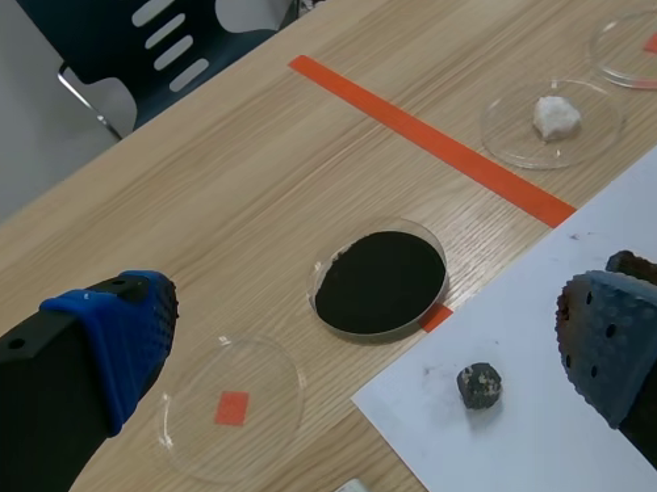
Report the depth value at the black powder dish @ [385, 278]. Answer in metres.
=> The depth is 0.322 metres.
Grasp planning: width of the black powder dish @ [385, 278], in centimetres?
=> I'd estimate 8.6 centimetres.
